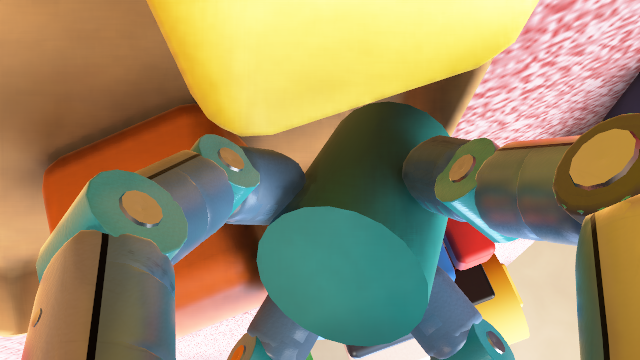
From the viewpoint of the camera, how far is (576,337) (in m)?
3.046

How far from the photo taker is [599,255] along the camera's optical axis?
5.7 centimetres

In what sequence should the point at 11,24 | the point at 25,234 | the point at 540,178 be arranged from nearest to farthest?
1. the point at 540,178
2. the point at 11,24
3. the point at 25,234

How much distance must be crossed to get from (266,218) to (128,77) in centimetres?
4.6

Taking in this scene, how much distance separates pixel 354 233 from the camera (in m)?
0.101

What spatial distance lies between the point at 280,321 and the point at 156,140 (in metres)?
0.052

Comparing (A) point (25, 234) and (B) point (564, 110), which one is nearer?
(A) point (25, 234)

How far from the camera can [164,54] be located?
0.118 meters

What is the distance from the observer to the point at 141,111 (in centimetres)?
13.5

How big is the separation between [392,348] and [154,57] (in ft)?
3.571

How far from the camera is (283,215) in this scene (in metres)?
0.104

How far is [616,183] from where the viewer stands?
62 millimetres

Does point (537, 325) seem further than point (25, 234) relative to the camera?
Yes

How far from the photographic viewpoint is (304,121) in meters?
0.068

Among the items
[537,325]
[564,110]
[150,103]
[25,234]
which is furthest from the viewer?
[537,325]

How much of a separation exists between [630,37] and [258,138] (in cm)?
15.9

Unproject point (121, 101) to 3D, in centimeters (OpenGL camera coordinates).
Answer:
(-4.7, 1.9, -12.8)

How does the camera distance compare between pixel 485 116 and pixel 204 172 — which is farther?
pixel 485 116

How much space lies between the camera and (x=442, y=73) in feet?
0.222

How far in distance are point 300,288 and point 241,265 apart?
0.052 ft

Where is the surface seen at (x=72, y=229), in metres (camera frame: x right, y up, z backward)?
(-0.031, -0.006, -0.068)

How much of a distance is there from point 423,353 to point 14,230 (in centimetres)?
102.9

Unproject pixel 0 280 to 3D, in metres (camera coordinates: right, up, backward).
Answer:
(-0.114, -0.036, -0.192)
